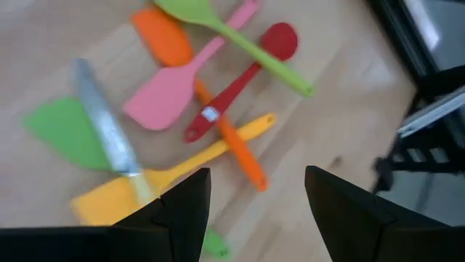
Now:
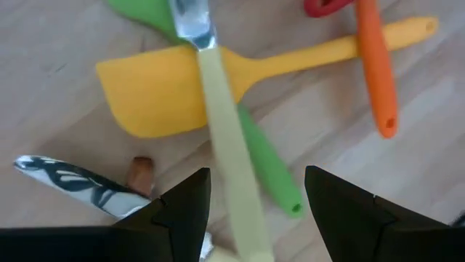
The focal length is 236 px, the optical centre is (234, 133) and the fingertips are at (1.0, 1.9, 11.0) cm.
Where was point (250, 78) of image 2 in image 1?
[165, 182]
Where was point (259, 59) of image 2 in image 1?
[170, 168]
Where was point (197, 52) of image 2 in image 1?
[130, 178]
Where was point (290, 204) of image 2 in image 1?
[217, 251]
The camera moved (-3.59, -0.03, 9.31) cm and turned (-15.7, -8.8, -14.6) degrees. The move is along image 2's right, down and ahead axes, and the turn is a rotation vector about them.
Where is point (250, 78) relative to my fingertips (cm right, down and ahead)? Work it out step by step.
In image 1: (165, 182)
Lens distortion: small
Without the rotation = (165, 182) rotated by (15.7, 8.8, 14.6) degrees = (202, 103)
Shift in x = 202 − 250 = -48 px
Pixels from centre = 202 − 234 = -32 px
Depth = (focal length × move right − pixels from centre × move ahead) ÷ shift = (236 × (-3.59) − (-32) × 9.31) ÷ (-48) = (-847.24 − (-297.92)) ÷ (-48) = -549.32 ÷ (-48) = 11.4 cm
Right of the camera = (x − centre x) × depth ÷ focal length = (250 − 234) × 11.4 ÷ 236 = 0.8 cm
Down from the camera = (y − centre y) × depth ÷ focal length = (78 − 133) × 11.4 ÷ 236 = -2.7 cm
Offset = (right, down, depth) − fingertips = (0.8, -2.7, 11.4) − (1.0, 1.9, 11.0) = (-0.2, -4.6, 0.4) cm
Between the fingers? no
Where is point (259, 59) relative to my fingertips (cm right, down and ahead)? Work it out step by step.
In image 1: (170, 168)
Lens distortion: small
Without the rotation = (170, 168) rotated by (15.7, 8.8, 14.6) degrees = (209, 91)
Shift in x = 209 − 259 = -50 px
Pixels from centre = 209 − 234 = -25 px
Depth = (focal length × move right − pixels from centre × move ahead) ÷ shift = (236 × (-3.59) − (-25) × 9.31) ÷ (-50) = (-847.24 − (-232.75)) ÷ (-50) = -614.49 ÷ (-50) = 12.3 cm
Right of the camera = (x − centre x) × depth ÷ focal length = (259 − 234) × 12.3 ÷ 236 = 1.3 cm
Down from the camera = (y − centre y) × depth ÷ focal length = (59 − 133) × 12.3 ÷ 236 = -3.9 cm
Offset = (right, down, depth) − fingertips = (1.3, -3.9, 12.3) − (1.0, 1.9, 11.0) = (0.3, -5.8, 1.3) cm
Between the fingers? no
